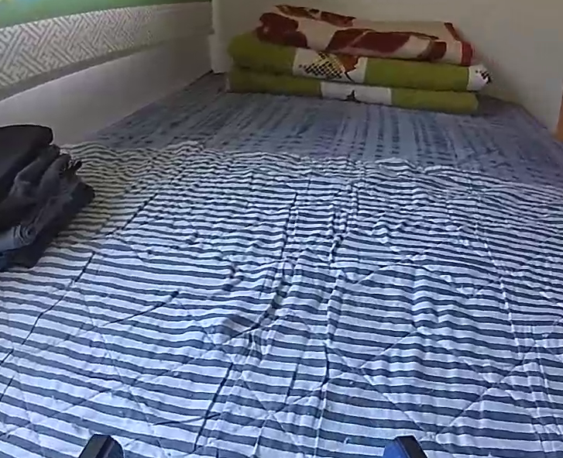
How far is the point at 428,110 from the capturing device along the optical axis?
60.17 inches

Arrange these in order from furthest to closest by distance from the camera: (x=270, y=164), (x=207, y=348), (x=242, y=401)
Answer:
(x=270, y=164) > (x=207, y=348) > (x=242, y=401)

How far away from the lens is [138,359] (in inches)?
17.78

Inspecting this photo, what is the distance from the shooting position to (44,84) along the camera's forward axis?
1.03 metres

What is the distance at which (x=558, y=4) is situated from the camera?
163.6 cm

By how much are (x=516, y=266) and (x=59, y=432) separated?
1.962 feet

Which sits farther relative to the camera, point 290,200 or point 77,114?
point 77,114

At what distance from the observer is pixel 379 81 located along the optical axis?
5.066 feet

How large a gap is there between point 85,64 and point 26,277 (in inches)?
30.49

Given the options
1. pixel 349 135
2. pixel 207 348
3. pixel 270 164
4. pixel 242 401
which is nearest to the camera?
pixel 242 401

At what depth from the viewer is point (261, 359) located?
452 millimetres

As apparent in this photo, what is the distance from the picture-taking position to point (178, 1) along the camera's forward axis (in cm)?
162.9

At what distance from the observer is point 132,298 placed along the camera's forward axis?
551 millimetres

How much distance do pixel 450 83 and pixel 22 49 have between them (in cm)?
126.2

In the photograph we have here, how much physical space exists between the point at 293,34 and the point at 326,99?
0.821ft

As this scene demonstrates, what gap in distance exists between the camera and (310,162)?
0.99 metres

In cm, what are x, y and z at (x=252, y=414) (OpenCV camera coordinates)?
(-2.4, 15.6, 38.7)

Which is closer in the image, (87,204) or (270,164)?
(87,204)

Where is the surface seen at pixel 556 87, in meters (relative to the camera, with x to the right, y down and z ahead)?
(1.160, -0.655, 1.773)

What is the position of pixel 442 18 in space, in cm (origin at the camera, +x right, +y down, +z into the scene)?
(66.4, -89.4, 180.7)

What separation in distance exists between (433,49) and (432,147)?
1.829 feet

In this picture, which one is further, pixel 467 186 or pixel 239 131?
pixel 239 131

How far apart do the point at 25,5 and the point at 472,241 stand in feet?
3.31
